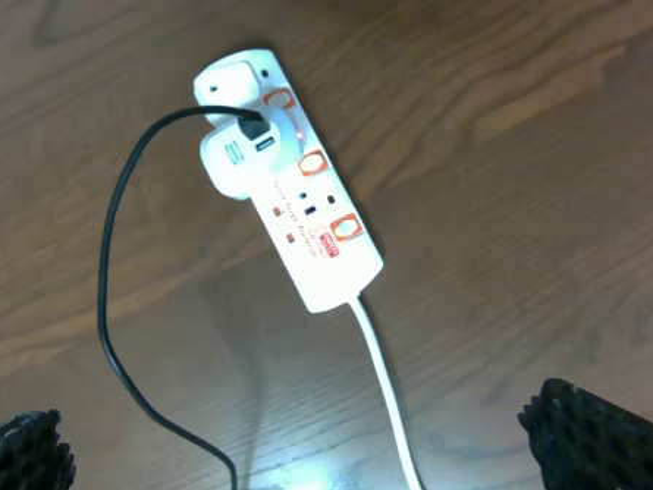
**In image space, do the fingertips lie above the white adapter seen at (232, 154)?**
no

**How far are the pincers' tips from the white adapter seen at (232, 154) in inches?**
10.1 inches

